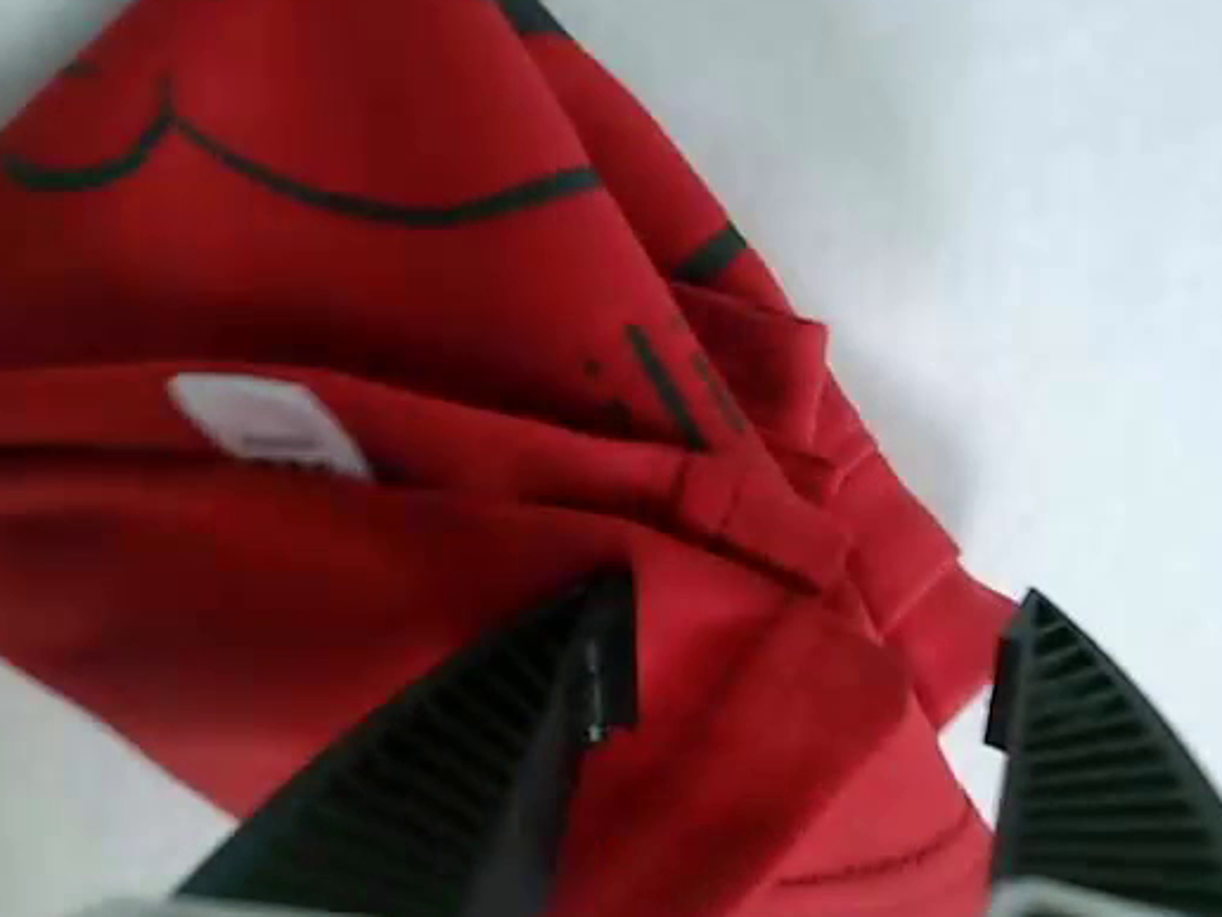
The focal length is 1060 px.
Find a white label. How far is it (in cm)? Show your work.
Location: (268, 425)
Opposite edges: (177, 406), (350, 435)
Apparent size = sqrt((350 - 177)**2 + (435 - 406)**2) = 175 px
True size ~ 2.1 cm
Distance from the camera = focal length * true size / apparent size = 1060 * 2.1 / 175 = 12.7 cm
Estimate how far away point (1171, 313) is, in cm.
16.7
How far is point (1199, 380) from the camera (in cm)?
17.0
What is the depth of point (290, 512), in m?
0.134
